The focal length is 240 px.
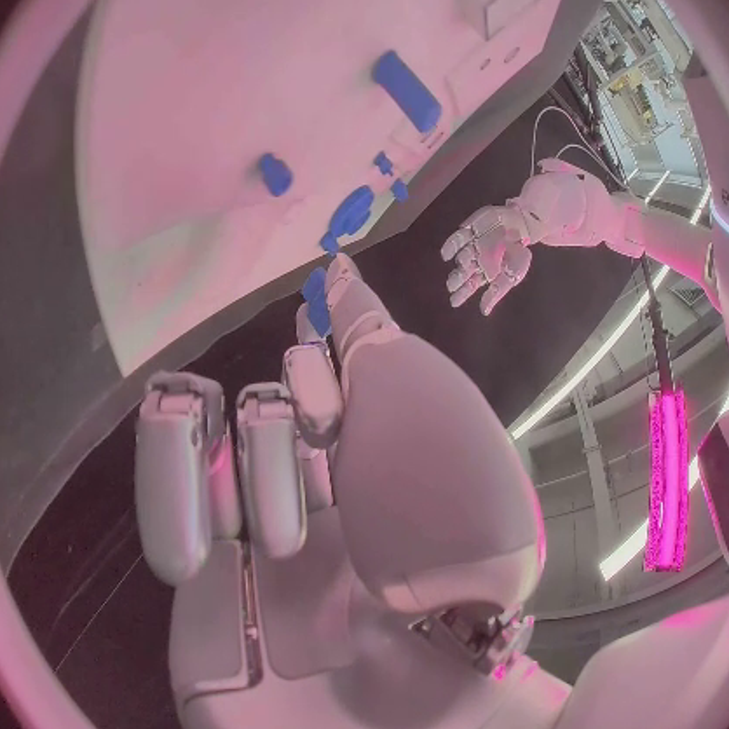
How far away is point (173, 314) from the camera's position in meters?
0.132

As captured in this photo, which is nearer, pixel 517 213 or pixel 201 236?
pixel 201 236

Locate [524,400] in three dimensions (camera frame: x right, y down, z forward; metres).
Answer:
(0.917, 0.167, 1.159)

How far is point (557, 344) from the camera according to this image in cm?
103.9

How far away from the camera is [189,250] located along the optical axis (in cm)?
10.5

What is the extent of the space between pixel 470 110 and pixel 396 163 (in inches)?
4.98

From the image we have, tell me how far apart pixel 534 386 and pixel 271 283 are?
1.395 meters

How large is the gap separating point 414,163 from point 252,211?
247mm

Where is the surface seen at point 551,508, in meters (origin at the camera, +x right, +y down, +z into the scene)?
(2.114, 1.322, 1.958)

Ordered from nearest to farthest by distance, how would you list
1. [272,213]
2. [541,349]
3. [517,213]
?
[272,213] < [517,213] < [541,349]

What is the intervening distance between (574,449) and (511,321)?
82.87 inches

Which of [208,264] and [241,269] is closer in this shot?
[208,264]

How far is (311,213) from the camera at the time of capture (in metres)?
0.196

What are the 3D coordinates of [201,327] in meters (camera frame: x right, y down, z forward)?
(-0.149, -0.027, 0.184)

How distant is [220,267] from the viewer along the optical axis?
145 millimetres

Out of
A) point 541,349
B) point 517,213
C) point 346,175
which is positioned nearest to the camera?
point 346,175

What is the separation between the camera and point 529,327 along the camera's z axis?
3.399ft

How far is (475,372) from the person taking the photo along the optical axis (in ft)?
3.724

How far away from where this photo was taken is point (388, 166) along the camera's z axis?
193 mm

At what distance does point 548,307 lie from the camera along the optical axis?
3.251 feet

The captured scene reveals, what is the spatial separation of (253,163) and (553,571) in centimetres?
324.0

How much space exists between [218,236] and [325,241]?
0.157 m

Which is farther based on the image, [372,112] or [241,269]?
[241,269]
